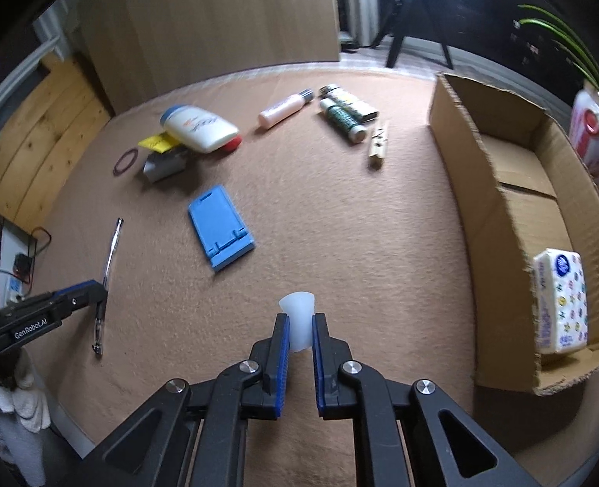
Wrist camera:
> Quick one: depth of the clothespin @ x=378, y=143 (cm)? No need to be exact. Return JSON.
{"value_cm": 18}
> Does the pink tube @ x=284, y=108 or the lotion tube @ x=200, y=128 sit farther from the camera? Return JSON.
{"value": "pink tube"}
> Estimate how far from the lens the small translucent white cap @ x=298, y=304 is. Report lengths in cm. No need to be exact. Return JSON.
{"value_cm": 12}
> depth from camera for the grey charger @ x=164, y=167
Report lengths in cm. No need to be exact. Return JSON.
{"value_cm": 21}
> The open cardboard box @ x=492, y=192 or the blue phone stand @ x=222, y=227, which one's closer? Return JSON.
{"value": "open cardboard box"}
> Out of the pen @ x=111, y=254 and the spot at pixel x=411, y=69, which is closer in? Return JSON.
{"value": "pen @ x=111, y=254"}
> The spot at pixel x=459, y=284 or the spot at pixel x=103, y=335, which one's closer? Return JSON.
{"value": "spot at pixel x=459, y=284"}
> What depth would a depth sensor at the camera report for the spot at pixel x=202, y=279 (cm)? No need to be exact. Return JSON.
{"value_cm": 17}
